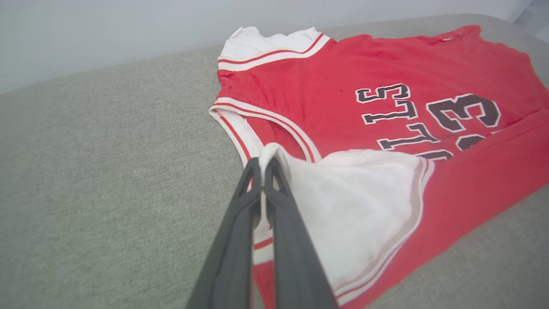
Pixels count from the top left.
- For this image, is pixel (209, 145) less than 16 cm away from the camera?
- no
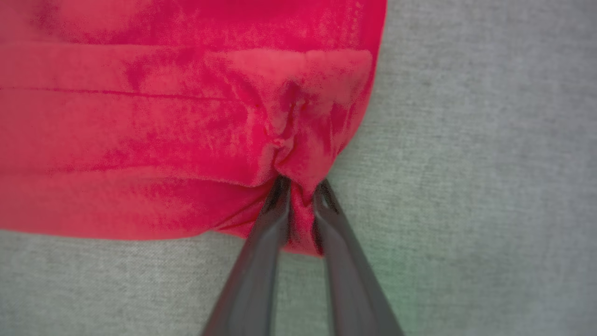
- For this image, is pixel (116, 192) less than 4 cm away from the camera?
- no
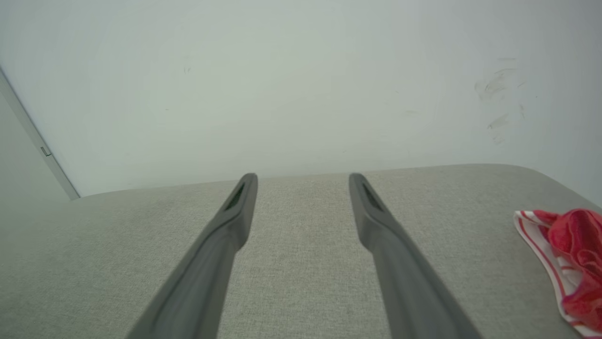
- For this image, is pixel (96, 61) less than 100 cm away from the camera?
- yes
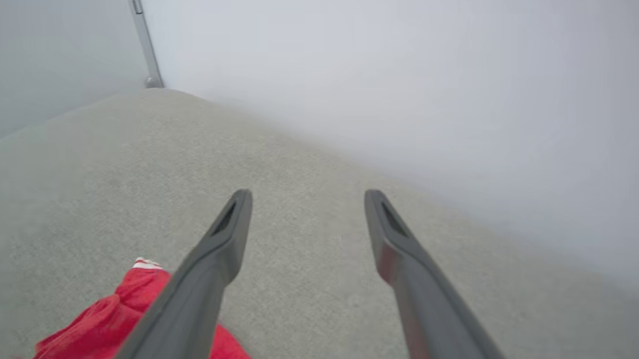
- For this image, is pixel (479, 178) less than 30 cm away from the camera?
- no
